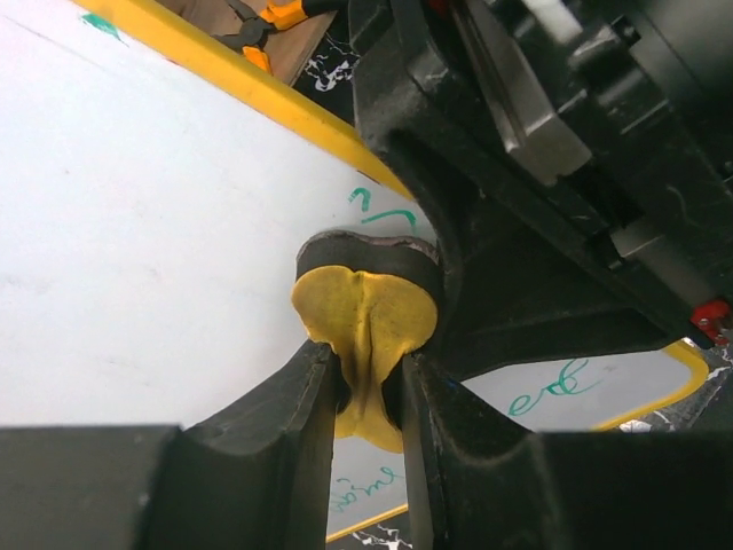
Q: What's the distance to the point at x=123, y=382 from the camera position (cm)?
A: 16.3 cm.
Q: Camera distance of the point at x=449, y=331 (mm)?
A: 133 mm.
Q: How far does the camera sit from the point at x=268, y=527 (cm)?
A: 5.8 cm.
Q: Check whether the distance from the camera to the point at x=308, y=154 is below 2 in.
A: No.
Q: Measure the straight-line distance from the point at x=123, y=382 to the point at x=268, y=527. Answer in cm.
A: 12.5 cm.
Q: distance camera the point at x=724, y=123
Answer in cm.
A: 7.6 cm.
